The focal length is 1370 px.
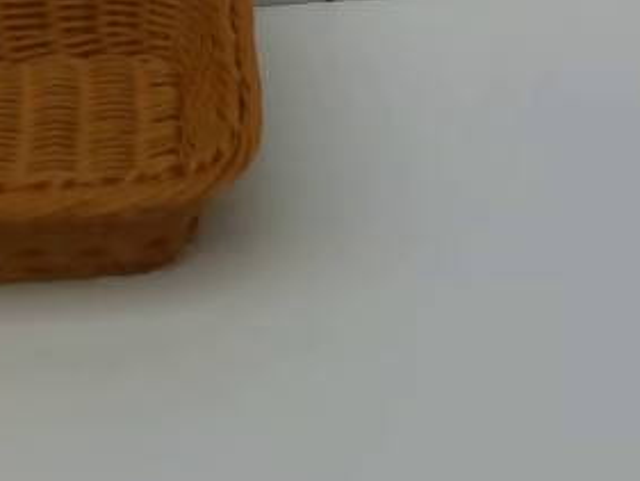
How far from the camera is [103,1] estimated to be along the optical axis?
0.635 metres

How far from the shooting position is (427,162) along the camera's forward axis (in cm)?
59.9

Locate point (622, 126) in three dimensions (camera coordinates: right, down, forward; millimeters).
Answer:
(132, -49, 614)

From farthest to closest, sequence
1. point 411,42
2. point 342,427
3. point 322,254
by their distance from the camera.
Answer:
point 411,42
point 322,254
point 342,427

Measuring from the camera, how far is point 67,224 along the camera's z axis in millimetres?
504

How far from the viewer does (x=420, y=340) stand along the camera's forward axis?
52.0cm

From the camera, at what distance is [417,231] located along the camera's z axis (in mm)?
567

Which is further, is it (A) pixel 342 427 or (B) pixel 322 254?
(B) pixel 322 254

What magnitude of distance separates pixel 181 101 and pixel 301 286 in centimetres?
11.6

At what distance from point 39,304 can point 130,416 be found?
0.239 ft

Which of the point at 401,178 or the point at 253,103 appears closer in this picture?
the point at 253,103

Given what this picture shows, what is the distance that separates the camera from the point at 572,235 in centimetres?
56.2

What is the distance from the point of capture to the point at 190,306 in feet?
1.762

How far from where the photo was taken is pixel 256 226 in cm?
57.2

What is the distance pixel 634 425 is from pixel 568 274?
79 mm

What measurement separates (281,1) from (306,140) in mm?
106

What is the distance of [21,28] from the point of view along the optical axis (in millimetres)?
636

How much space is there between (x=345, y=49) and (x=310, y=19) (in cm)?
3.0

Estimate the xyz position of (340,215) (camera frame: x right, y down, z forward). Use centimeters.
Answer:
(0.9, -1.0, 57.5)

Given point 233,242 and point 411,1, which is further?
point 411,1

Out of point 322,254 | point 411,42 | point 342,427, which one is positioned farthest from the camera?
point 411,42

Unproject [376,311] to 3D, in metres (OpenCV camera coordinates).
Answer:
(0.022, 0.027, 0.532)

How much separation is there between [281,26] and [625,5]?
16.6 centimetres
